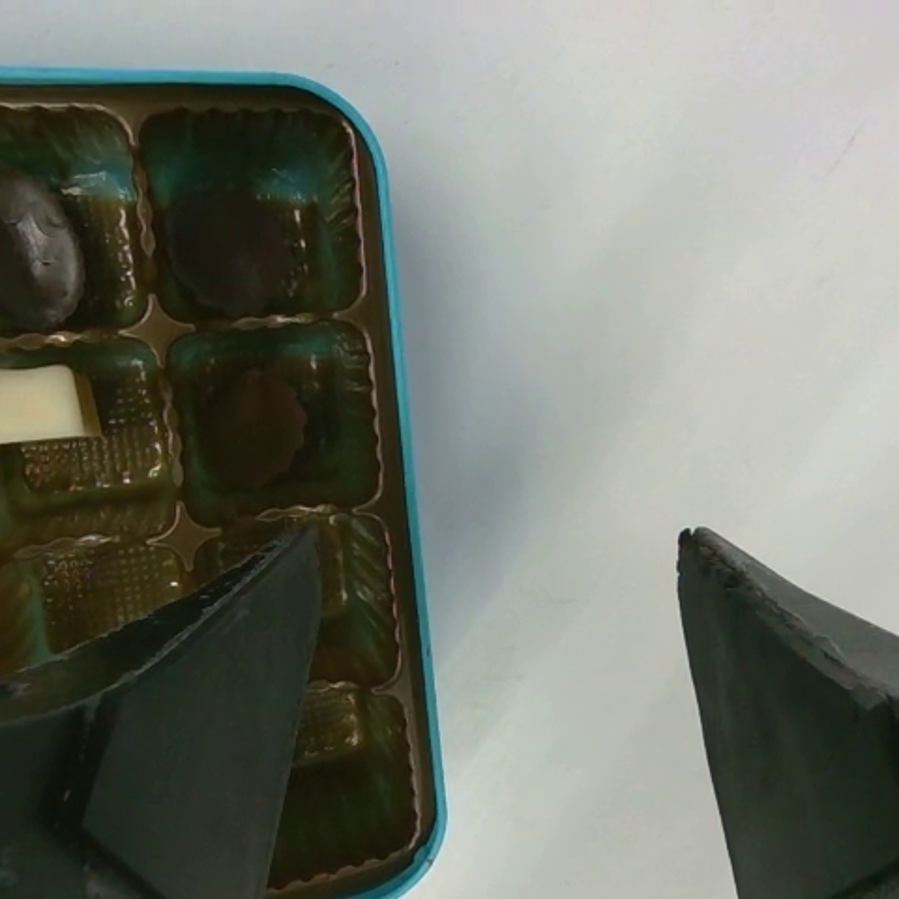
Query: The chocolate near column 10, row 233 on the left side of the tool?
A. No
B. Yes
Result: B
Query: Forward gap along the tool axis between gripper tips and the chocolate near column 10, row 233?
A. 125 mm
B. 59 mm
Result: B
